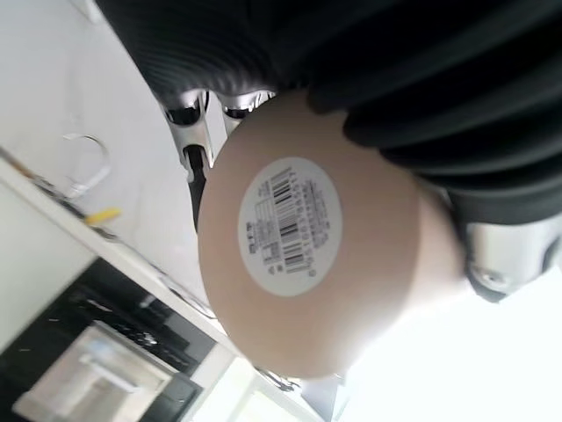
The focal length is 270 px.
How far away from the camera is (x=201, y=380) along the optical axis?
111.3 centimetres

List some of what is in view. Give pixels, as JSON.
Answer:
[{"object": "barcode sticker", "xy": [290, 225]}]

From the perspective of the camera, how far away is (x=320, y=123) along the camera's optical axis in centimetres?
7.6

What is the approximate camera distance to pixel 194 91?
99 millimetres

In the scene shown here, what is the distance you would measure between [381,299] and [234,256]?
0.052m

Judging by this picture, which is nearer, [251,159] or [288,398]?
[251,159]

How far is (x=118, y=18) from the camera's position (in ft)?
0.207

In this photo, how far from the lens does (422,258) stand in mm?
62

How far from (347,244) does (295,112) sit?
0.139 ft

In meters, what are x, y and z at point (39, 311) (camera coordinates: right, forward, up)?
(-0.817, 0.911, -0.281)

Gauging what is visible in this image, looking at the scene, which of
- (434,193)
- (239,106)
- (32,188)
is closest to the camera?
(434,193)

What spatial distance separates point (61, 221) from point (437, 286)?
3.797 ft

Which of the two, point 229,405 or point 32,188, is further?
point 229,405

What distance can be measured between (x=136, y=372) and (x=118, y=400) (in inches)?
3.36

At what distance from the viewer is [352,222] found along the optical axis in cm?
7.1

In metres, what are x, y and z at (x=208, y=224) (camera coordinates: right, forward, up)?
(-0.030, 0.108, 0.001)

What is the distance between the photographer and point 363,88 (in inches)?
2.12

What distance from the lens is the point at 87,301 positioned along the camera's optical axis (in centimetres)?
96.6
